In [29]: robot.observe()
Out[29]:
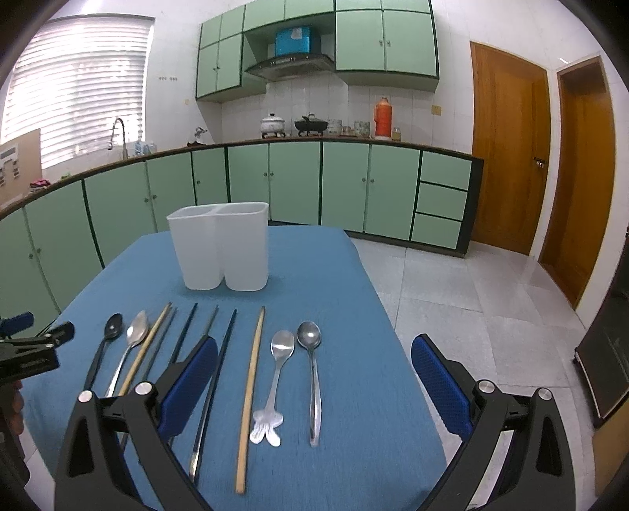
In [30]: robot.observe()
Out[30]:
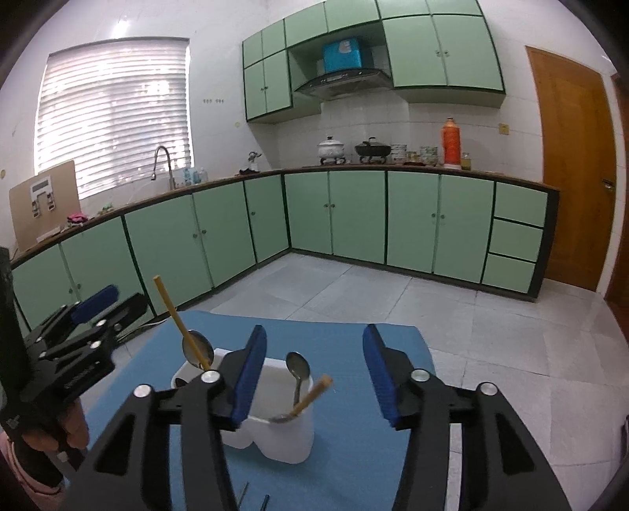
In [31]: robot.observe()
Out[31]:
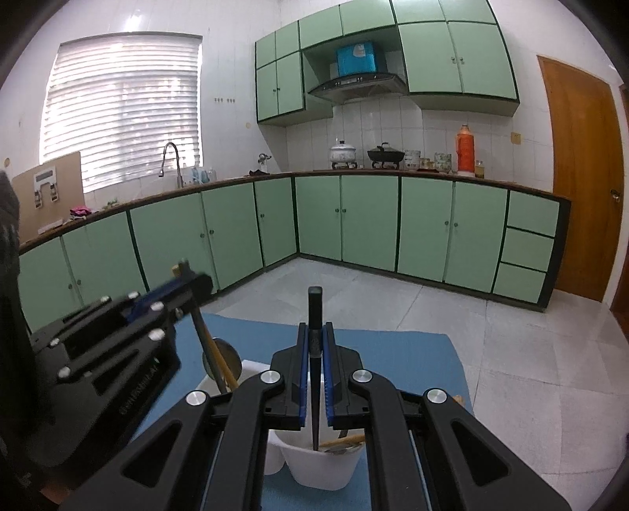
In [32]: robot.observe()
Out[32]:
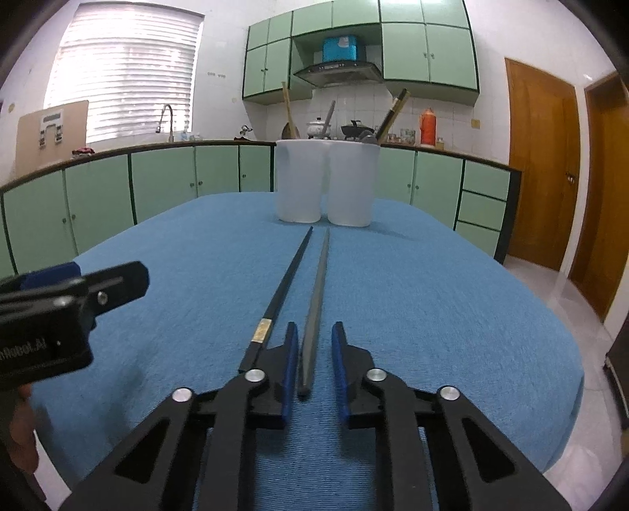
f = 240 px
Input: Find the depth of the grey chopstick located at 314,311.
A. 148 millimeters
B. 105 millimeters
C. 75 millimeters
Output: A. 148 millimeters
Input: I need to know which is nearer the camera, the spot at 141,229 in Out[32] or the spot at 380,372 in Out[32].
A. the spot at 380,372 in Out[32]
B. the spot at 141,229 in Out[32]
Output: A. the spot at 380,372 in Out[32]
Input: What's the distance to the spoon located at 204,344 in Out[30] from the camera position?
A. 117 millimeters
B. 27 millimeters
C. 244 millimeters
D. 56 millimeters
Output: C. 244 millimeters
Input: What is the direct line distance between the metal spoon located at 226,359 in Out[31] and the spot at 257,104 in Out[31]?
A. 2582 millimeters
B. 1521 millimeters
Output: A. 2582 millimeters
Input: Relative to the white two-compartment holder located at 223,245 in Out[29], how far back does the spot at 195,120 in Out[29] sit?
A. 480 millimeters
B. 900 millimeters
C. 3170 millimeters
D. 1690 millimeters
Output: D. 1690 millimeters
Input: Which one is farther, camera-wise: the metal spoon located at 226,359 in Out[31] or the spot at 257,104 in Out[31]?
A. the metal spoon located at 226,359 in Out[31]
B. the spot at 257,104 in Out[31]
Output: B. the spot at 257,104 in Out[31]
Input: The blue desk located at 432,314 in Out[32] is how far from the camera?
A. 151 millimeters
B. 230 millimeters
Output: A. 151 millimeters
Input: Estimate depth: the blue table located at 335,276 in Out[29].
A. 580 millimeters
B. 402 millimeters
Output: B. 402 millimeters
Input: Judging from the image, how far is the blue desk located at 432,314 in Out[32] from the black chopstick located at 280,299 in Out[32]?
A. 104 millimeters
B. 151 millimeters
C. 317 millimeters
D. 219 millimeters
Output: A. 104 millimeters
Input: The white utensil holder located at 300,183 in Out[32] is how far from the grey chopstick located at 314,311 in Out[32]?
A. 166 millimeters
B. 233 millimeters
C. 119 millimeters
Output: B. 233 millimeters
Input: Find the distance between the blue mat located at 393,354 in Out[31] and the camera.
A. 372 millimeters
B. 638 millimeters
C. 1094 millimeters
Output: A. 372 millimeters
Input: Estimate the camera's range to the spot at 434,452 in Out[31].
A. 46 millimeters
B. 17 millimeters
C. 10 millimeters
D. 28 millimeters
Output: A. 46 millimeters
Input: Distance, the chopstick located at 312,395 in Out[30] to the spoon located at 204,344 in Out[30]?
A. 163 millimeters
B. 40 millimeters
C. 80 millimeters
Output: A. 163 millimeters
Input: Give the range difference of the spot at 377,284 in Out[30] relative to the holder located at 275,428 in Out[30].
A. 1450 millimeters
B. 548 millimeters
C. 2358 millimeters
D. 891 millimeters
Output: A. 1450 millimeters
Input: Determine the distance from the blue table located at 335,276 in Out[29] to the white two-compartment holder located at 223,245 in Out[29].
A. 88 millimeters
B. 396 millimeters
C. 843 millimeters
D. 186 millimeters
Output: D. 186 millimeters
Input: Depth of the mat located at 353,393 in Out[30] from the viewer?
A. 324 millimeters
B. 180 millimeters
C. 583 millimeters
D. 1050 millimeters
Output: A. 324 millimeters
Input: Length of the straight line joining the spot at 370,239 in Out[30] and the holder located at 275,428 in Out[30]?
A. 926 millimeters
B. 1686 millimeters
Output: B. 1686 millimeters
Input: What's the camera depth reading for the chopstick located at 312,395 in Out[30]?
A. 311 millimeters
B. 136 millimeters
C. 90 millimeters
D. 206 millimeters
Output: B. 136 millimeters
